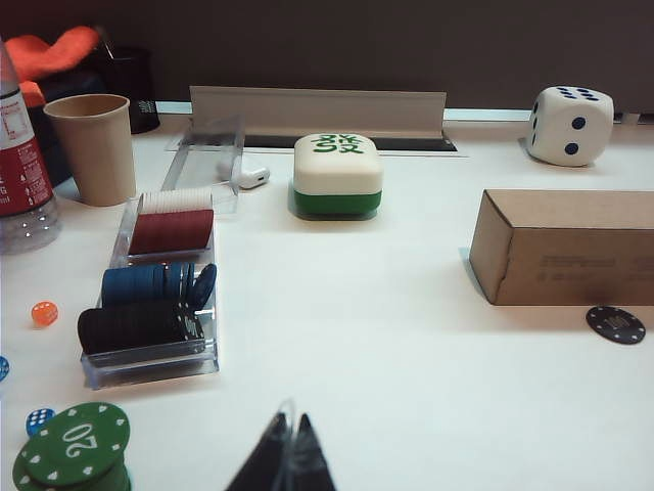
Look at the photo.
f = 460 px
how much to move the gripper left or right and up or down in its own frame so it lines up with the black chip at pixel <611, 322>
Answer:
right by 207 mm and down by 133 mm
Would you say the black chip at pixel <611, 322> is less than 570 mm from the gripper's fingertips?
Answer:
yep
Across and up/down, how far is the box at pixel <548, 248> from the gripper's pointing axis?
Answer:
right by 157 mm and down by 81 mm
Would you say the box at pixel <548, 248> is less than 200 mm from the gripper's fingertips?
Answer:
nope
